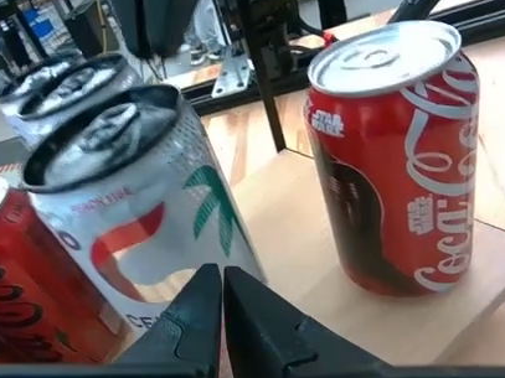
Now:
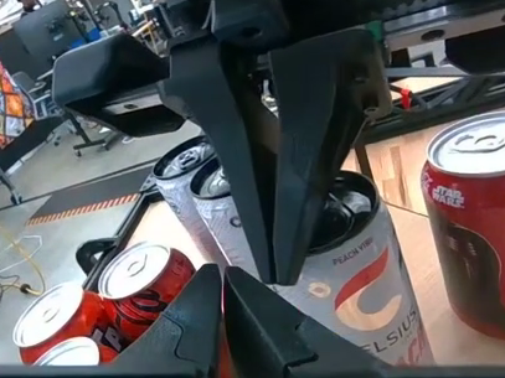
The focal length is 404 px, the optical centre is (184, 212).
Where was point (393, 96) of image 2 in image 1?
[314, 41]
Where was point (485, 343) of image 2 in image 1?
[368, 301]
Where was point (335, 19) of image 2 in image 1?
moved
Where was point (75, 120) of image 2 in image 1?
[9, 70]
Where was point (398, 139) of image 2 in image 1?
hidden
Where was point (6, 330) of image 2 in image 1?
out of view
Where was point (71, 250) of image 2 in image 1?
hidden
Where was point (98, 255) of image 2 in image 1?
out of view
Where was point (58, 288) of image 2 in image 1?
out of view
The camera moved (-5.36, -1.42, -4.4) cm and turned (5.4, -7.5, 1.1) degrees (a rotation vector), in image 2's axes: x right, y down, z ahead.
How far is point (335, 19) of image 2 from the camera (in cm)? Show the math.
In image 1: it moved, so can't triangulate
Depth by eye ~ 12.8 cm
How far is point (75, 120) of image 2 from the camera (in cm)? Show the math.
In image 1: (9, 70)
Lens distortion: small
With the camera's turn undone = (9, 70) rotated by (-5.4, 7.5, -1.1) degrees = (70, 120)
Parallax in x = 70 - 75 = -5 px, too small to triangulate
Depth by eye ~ 465.6 cm
